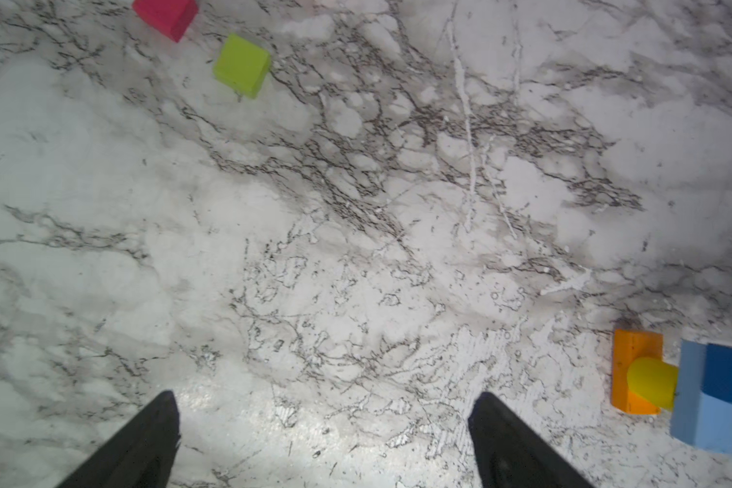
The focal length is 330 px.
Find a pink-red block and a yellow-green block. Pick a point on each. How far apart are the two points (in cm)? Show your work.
Pink-red block: at (166, 8), depth ~ 22.5 cm
Yellow-green block: at (240, 68), depth ~ 22.8 cm
Gap across the image ~ 6.3 cm
Depth gap = 22.8 - 22.5 = 0.3 cm
Straight-line distance = sqrt(gap across the image**2 + depth gap**2) = sqrt(6.3**2 + 0.3**2) = 6.3 cm
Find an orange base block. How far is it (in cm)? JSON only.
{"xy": [635, 343], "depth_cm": 25.1}
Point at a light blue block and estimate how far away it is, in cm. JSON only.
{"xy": [703, 424], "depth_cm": 20.5}
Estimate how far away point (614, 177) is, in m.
0.27
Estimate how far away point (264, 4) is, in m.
0.25
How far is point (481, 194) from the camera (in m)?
0.26
